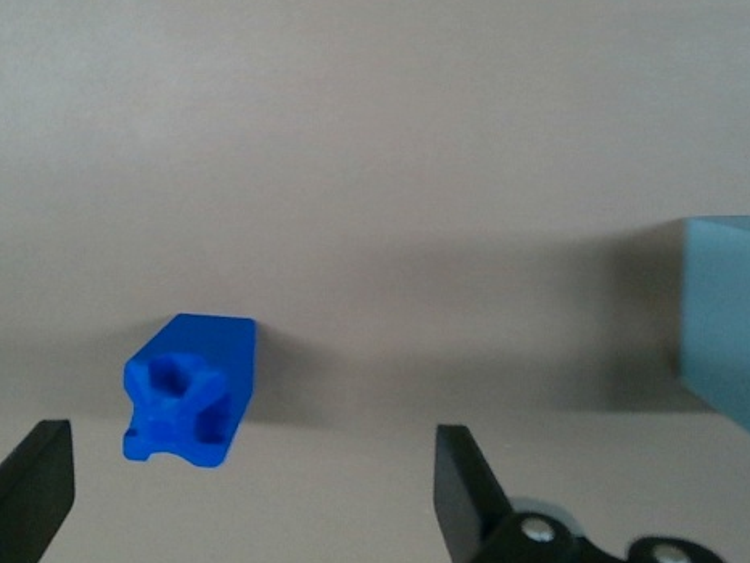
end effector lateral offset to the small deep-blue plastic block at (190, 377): left by 4.0 centimetres
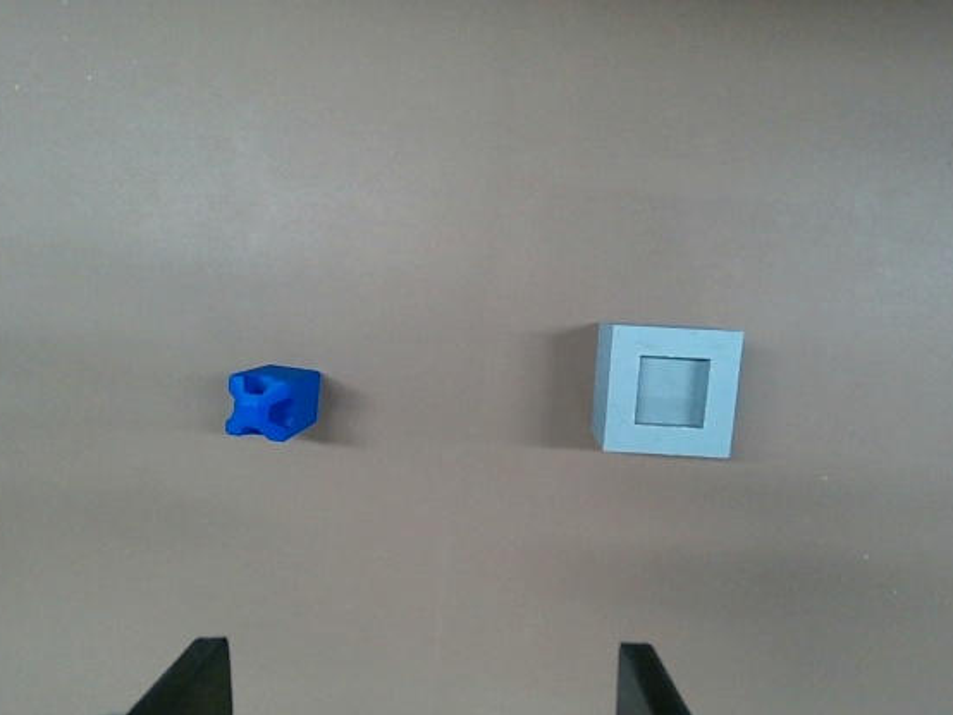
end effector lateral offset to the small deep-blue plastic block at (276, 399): left by 13.6 centimetres
